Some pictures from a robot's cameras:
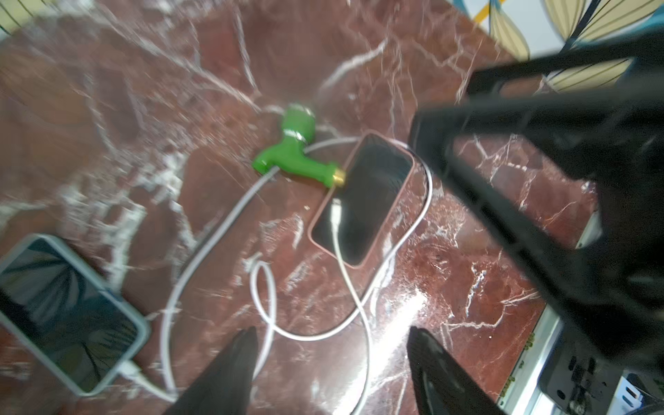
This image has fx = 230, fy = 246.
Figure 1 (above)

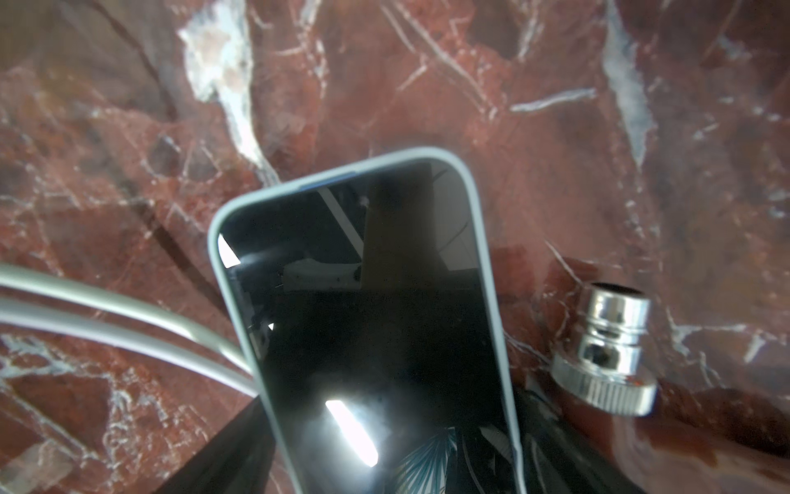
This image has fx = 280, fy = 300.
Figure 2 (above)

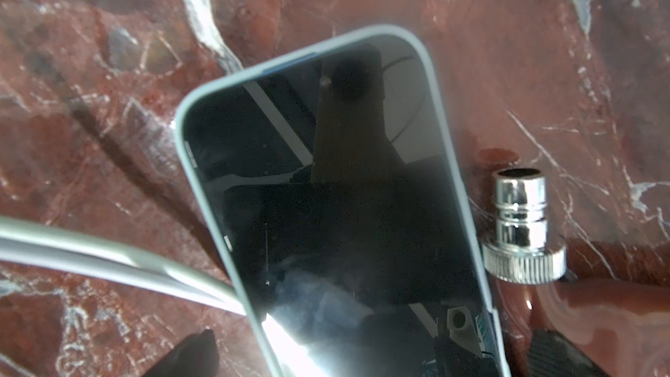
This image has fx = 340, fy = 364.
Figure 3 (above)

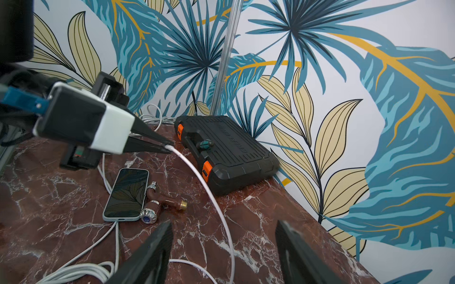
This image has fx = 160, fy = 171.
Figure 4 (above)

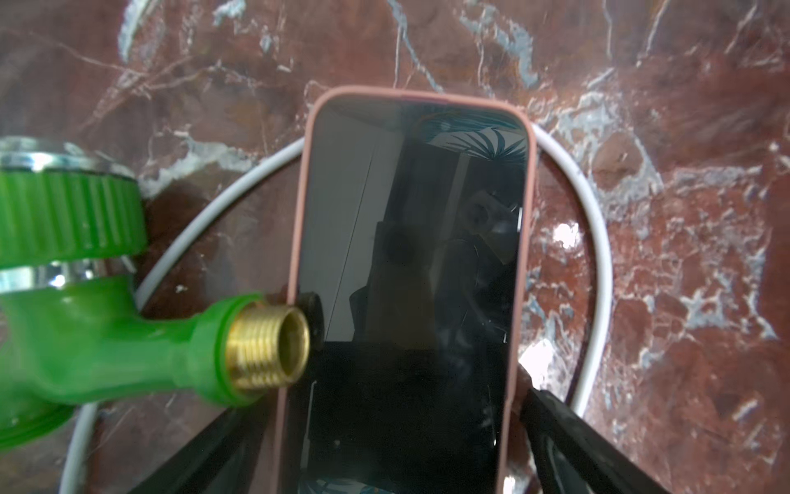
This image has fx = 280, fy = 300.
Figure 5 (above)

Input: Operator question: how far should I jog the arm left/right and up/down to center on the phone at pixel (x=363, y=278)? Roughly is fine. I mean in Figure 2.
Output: Left: 1 centimeter, up: 4 centimeters.
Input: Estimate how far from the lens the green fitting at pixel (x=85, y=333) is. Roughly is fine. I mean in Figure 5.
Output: 8 centimeters.
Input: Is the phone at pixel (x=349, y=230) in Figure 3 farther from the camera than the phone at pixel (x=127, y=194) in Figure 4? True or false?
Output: False.
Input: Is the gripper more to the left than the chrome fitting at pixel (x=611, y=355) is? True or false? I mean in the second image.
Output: True.
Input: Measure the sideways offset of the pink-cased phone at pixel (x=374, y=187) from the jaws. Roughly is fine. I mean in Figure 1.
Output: Right: 5 centimeters.
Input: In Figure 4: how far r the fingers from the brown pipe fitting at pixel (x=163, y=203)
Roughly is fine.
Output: 34 centimeters.
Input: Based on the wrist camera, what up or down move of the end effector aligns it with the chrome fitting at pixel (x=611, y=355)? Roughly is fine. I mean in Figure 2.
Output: Up: 3 centimeters.
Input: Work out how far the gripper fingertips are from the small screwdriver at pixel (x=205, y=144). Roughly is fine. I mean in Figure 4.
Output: 41 centimeters.
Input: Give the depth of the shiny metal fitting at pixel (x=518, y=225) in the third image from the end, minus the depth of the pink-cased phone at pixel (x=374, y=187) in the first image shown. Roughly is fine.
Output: -18 centimeters.
